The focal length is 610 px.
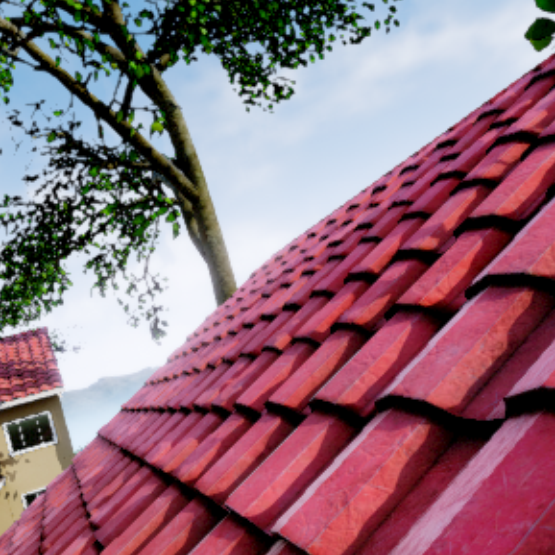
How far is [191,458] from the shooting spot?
295 centimetres

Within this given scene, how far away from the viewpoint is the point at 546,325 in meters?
1.69

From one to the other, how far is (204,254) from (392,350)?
2165 centimetres

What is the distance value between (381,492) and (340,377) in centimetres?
74

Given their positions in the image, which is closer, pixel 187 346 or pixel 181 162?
pixel 187 346

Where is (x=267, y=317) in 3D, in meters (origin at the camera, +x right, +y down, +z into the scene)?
(-0.10, 0.33, 4.82)

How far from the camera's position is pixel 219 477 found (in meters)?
2.41

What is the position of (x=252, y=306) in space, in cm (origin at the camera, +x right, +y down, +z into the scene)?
(-28, 31, 630)

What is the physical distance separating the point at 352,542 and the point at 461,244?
139cm

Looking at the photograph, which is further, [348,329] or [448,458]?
[348,329]

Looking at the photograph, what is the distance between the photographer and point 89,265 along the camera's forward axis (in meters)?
31.6

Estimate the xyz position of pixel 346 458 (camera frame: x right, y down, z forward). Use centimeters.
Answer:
(18, 49, 165)

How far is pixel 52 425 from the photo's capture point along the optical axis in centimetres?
2447

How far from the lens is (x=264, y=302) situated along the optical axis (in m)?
5.84

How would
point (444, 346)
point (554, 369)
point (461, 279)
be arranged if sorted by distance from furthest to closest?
point (461, 279)
point (444, 346)
point (554, 369)

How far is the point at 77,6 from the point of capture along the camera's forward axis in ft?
38.5

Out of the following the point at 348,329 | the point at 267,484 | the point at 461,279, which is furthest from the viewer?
the point at 348,329

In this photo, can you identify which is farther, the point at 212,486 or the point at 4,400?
the point at 4,400

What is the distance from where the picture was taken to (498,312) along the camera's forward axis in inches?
70.0

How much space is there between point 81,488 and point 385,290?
3.54m

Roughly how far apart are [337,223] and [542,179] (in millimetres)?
3846

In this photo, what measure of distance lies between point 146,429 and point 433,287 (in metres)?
3.59

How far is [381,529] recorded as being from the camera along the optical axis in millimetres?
1430
